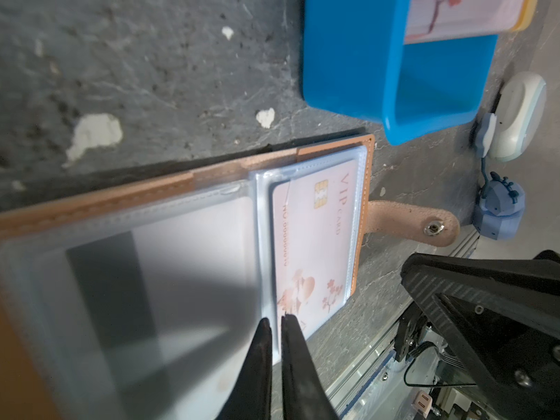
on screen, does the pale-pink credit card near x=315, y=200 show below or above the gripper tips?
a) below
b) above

b

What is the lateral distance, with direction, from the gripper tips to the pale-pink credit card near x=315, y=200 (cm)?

Right by 1.7 cm.

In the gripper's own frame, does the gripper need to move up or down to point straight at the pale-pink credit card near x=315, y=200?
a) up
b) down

a

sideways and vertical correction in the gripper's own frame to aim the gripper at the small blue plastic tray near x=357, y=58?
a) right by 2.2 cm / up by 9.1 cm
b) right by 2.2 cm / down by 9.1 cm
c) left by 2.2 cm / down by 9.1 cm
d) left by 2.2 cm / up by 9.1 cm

a

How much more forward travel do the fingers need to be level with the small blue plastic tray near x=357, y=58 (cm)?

1.2 cm.

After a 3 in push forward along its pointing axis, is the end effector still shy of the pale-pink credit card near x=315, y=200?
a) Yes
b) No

b

